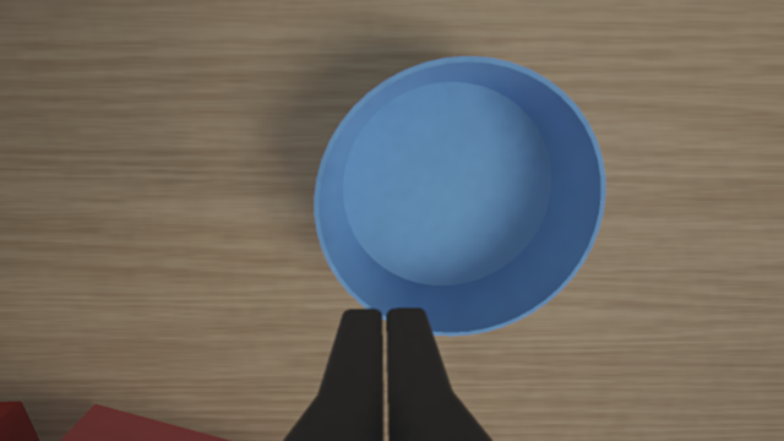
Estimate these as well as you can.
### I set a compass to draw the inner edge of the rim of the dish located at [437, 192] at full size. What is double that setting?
0.081 metres.

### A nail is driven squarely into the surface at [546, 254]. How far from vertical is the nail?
80 degrees.

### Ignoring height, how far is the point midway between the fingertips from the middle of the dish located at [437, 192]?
0.026 metres.

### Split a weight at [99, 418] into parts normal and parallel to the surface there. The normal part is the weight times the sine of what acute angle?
0 degrees.

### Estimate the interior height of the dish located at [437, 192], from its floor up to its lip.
0.024 metres.

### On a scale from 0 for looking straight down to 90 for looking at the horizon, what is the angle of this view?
19 degrees.

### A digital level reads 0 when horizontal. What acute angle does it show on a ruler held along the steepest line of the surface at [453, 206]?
0 degrees.

